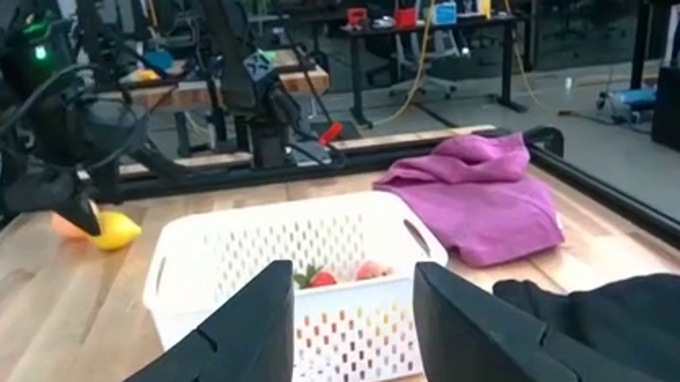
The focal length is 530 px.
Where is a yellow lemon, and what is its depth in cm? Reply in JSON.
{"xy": [121, 230], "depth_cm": 59.0}
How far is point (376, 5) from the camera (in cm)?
367.5
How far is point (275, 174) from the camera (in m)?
0.767
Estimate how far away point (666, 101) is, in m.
3.341
